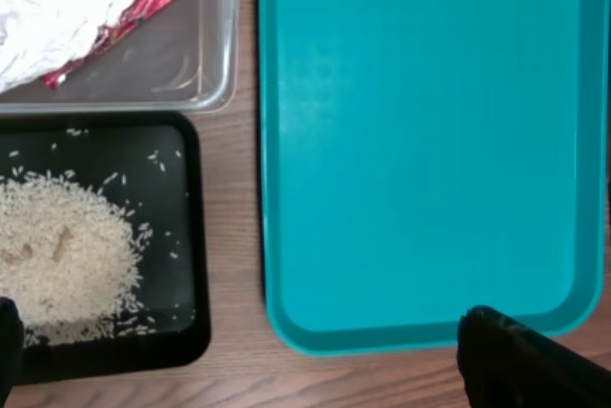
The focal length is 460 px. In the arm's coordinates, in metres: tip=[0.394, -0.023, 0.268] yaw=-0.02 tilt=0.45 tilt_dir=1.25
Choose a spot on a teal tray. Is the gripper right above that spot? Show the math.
Teal tray: at (436, 4)
Where the gripper would land: (192, 194)
Gap right in the picture ≈ 0.201 m
Gap up in the picture ≈ 0.159 m
Picture right, in the arm's axes = (cos(yaw), sin(yaw)) = (cos(-0.02), sin(-0.02)) = (1.000, -0.020)
Picture up, in the arm's axes = (-sin(yaw), cos(yaw)) = (0.020, 1.000)
Move = gap right × picture right + gap up × picture up = 0.201 × (1.000, -0.020) + 0.159 × (0.020, 1.000) = (0.204, 0.155) m
New position = tip + move = (0.394, -0.023) + (0.204, 0.155) = (0.598, 0.132) m
Length of the move = √(0.204² + 0.155²) = 0.256 m
Lined up (within 0.02 m)? 0.256 ≥ 0.02, so no
